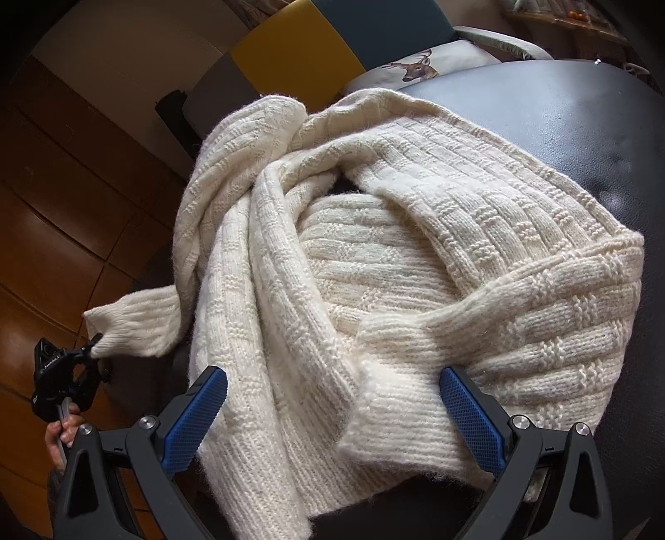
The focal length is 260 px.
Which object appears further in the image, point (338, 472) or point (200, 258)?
point (200, 258)

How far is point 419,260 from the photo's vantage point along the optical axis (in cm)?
14.3

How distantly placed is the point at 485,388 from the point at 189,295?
11.04 inches

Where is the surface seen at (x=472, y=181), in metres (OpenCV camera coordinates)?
(0.096, -0.072, 0.140)

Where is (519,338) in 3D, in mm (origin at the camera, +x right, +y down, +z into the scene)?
(82, 22, 86)

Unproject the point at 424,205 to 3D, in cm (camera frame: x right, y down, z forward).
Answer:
(5.8, -5.1, 14.2)

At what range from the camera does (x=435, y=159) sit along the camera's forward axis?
179 millimetres

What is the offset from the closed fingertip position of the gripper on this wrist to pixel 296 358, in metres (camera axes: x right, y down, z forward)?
(-0.019, 0.002, 0.007)

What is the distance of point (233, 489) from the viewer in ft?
0.306

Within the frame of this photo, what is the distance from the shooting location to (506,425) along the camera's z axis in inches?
2.50

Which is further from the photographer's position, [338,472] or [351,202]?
[351,202]

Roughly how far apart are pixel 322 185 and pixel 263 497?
0.864ft

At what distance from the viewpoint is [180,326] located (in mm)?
264

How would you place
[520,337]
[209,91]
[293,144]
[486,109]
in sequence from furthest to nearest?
[209,91]
[293,144]
[486,109]
[520,337]

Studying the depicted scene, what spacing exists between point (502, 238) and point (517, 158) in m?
0.087

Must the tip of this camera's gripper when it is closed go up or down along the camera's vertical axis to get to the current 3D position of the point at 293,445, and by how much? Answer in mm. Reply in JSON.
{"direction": "down", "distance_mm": 51}

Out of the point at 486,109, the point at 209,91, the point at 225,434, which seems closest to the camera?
the point at 225,434

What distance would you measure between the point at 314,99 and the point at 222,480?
0.990 meters

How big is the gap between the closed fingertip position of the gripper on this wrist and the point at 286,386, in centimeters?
3.7

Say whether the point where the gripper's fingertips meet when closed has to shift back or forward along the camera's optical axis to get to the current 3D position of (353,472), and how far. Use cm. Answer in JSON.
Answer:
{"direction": "back", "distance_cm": 2.5}

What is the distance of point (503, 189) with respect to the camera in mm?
121

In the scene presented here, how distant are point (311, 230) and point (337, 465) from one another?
0.174 meters

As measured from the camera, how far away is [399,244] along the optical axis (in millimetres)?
157

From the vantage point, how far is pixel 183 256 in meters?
0.235

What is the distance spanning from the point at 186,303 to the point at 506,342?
29.2cm

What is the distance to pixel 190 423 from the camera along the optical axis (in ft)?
0.221
